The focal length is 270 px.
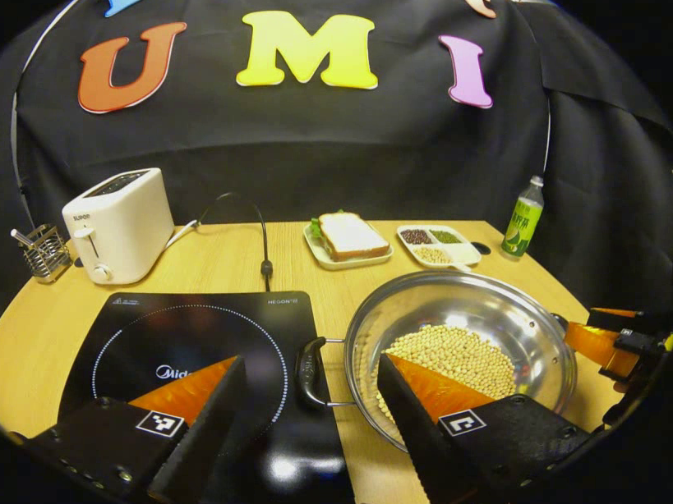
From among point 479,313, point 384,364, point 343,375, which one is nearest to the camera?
point 384,364

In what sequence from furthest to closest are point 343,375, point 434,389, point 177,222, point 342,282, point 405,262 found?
point 177,222 > point 405,262 > point 342,282 > point 343,375 > point 434,389

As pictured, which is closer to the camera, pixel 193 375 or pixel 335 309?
pixel 193 375

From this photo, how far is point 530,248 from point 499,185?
0.329 m

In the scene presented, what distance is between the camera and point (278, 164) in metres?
0.564

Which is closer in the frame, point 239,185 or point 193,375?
point 193,375

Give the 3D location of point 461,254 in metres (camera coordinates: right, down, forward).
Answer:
(0.228, 0.006, 0.441)

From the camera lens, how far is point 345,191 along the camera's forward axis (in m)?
0.633

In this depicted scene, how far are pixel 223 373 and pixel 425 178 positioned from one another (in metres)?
0.671

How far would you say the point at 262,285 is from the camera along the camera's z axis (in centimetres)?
36.2

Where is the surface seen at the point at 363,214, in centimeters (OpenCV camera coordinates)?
(7.1, -11.0, 67.6)

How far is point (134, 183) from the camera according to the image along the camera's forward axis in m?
0.312

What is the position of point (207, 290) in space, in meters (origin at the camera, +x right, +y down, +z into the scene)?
(-0.183, 0.064, 0.338)

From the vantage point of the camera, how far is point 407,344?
26.5cm

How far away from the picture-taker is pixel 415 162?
61.8cm

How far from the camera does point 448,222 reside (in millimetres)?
611

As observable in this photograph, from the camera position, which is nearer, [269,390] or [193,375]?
[193,375]

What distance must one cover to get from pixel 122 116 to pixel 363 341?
70.8 cm

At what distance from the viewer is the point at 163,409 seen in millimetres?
70

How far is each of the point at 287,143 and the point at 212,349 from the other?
50.9 centimetres

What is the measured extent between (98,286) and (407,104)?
781mm

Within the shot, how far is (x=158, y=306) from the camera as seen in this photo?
235 mm

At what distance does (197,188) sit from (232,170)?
97 mm
